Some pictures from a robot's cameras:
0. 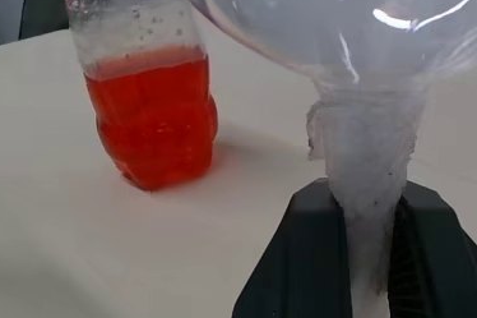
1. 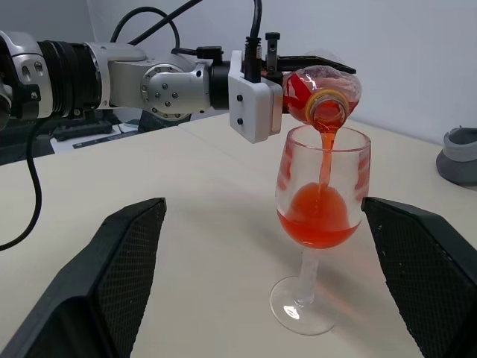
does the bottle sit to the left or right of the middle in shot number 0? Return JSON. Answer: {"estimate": "left"}
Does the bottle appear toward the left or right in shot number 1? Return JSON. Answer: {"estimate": "right"}
